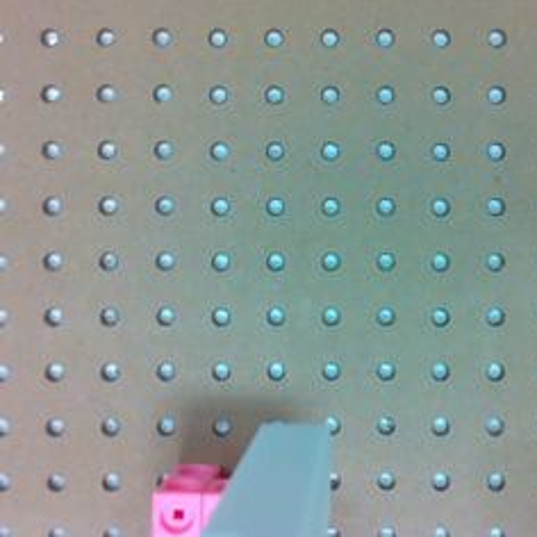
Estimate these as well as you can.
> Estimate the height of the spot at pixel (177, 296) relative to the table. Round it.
around 0 cm
